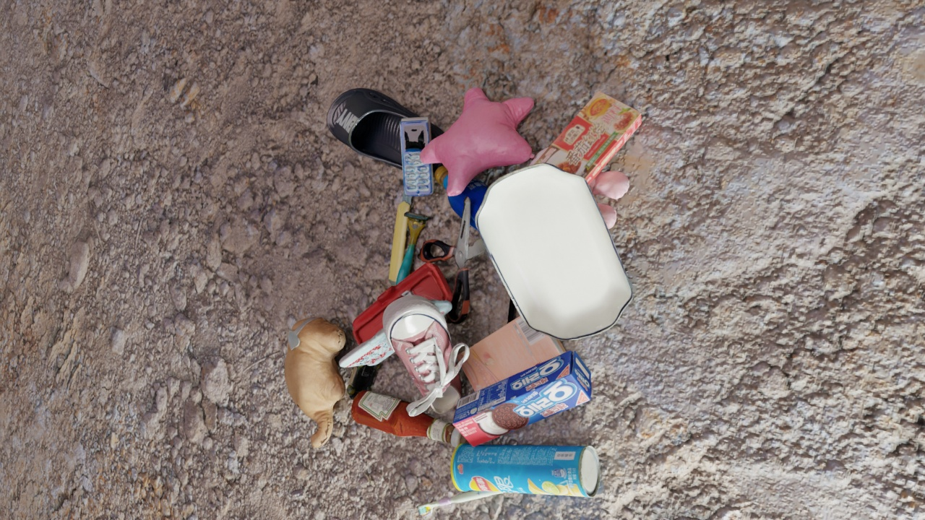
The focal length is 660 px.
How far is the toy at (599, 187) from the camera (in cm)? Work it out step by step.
Edge pixels: (536, 154), (616, 222)
Physical size across the line of sight ≈ 14.9 cm
Size in pixels = √((616 − 536)² + (222 − 154)²) = 105 px
Distance = focal length × physical size / size in pixels = 660 × 14.9 / 105 = 93.7 cm
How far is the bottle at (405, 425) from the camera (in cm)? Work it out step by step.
Edge pixels: (351, 403), (465, 441)
Physical size across the line of sight ≈ 19.5 cm
Size in pixels = √((465 − 351)² + (441 − 403)²) = 120 px
Distance = focal length × physical size / size in pixels = 660 × 19.5 / 120 = 107.2 cm
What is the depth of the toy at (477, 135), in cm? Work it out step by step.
Edge pixels: (419, 154), (533, 154)
Physical size across the line of sight ≈ 17.1 cm
Size in pixels = 533 − 419 = 114 px
Distance = focal length × physical size / size in pixels = 660 × 17.1 / 114 = 99.0 cm
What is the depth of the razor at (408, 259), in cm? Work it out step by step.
Edge pixels: (420, 214), (395, 283)
Physical size across the line of sight ≈ 12.4 cm
Size in pixels = √((420 − 395)² + (283 − 214)²) = 73 px
Distance = focal length × physical size / size in pixels = 660 × 12.4 / 73 = 112.1 cm
